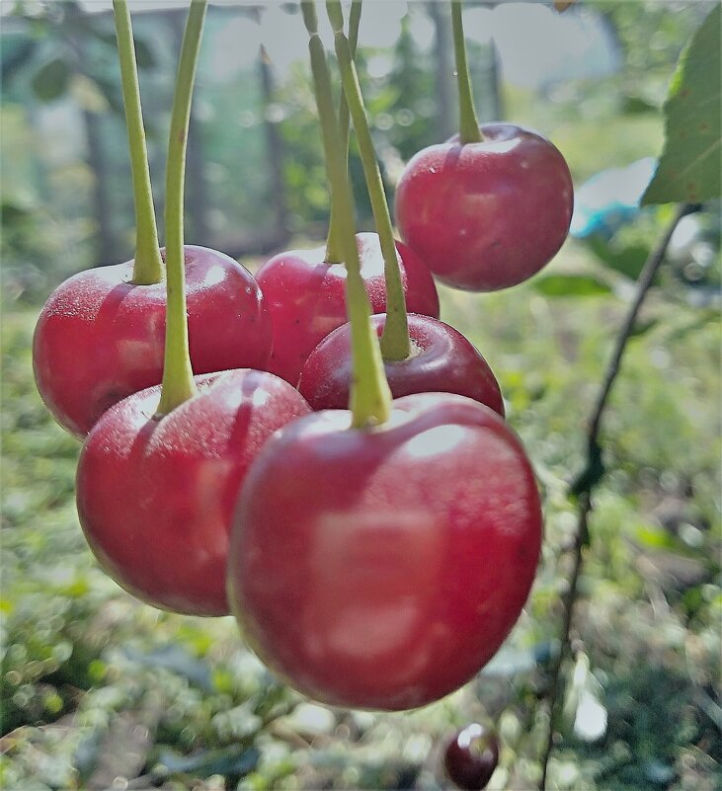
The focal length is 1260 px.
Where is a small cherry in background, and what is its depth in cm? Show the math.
Position in the image: (405, 374)
Endpoints: (304, 368), (488, 364)
Size in the image = sqrt((488 - 304)^2 + (368 - 364)^2) = 184 px
Actual size ≈ 1.6 cm
Distance from the camera = focal length * actual size / size in the image = 1260 * 1.6 / 184 = 11.0 cm
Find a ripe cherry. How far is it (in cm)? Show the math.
Position in the image: (385, 550)
Endpoints: (267, 663), (510, 432)
Size in the image = sqrt((510 - 267)^2 + (663 - 432)^2) = 335 px
Actual size ≈ 2.6 cm
Distance from the camera = focal length * actual size / size in the image = 1260 * 2.6 / 335 = 9.8 cm
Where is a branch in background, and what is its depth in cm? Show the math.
Position in the image: (595, 477)
Endpoints: (539, 789), (685, 204)
Size in the image = sqrt((685 - 539)^2 + (789 - 204)^2) = 603 px
Actual size ≈ 8.5 cm
Distance from the camera = focal length * actual size / size in the image = 1260 * 8.5 / 603 = 17.8 cm
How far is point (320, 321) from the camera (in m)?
0.118
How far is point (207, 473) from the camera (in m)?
0.102
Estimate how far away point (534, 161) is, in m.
0.124
